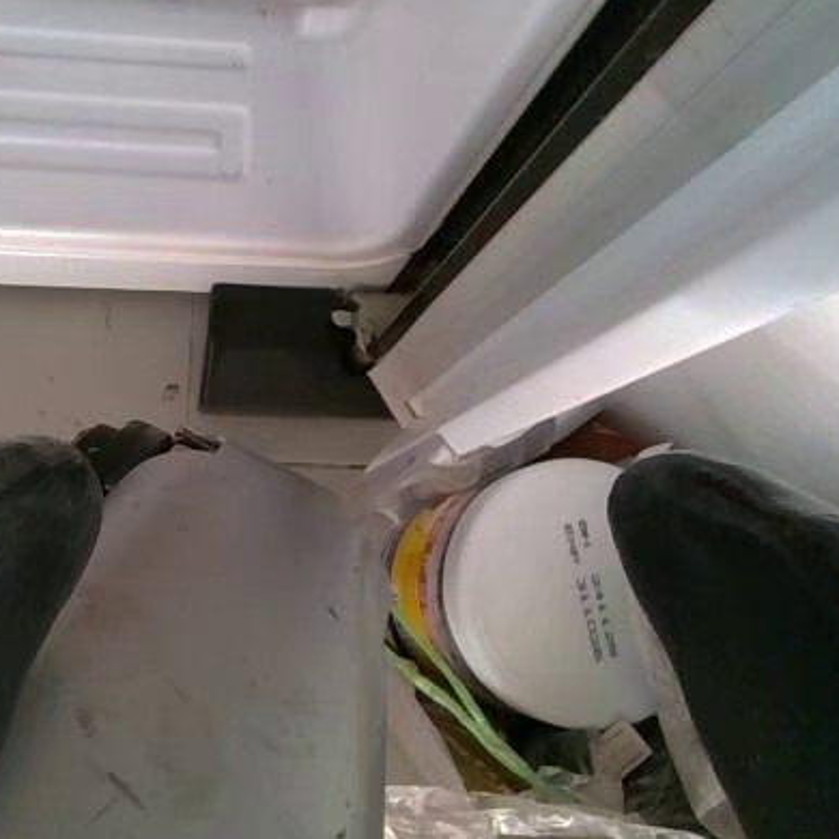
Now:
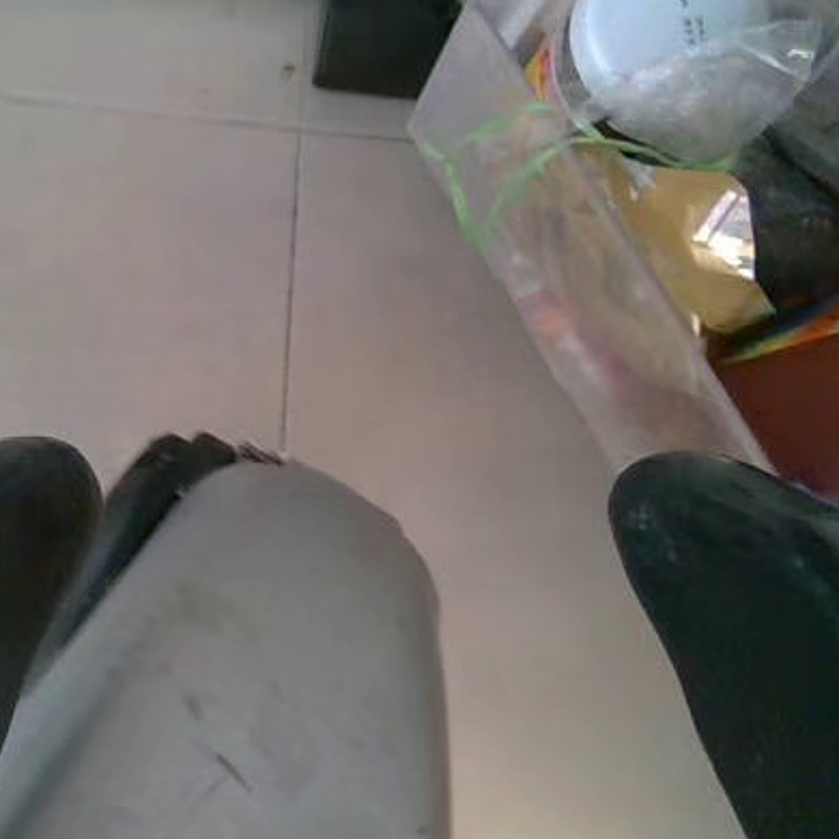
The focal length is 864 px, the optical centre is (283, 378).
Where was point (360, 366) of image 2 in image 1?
hidden
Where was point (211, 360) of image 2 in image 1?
hidden
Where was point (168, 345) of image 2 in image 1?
hidden
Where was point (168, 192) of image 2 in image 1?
hidden
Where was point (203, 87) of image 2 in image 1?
hidden
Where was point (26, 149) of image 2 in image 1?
out of view
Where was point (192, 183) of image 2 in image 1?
hidden
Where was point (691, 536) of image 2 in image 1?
on the gripper
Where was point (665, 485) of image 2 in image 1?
on the gripper
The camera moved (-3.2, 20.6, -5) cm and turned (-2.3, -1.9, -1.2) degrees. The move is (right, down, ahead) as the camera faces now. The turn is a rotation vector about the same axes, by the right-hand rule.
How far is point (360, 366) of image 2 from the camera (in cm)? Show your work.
Match in image 1: hidden, so can't triangulate
Depth ≈ 46.2 cm
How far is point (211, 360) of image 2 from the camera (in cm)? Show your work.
Match in image 1: hidden, so can't triangulate
Depth ≈ 45.8 cm
